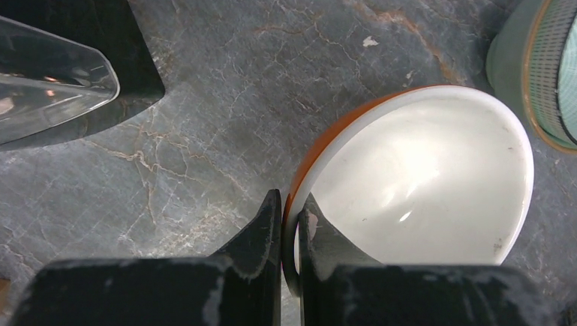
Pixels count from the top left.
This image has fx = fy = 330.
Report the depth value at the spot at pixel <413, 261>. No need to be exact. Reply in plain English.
Looks like 7 inches.
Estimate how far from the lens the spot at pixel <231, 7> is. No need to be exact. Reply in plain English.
That's 7 inches.
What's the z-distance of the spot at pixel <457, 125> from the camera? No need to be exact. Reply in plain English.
It's 6 inches away.
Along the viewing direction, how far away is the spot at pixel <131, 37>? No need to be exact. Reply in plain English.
I'd say 7 inches.
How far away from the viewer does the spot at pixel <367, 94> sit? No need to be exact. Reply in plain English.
It's roughly 9 inches from the lens.
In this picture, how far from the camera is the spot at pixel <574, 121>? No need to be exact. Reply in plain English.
I'd estimate 7 inches.
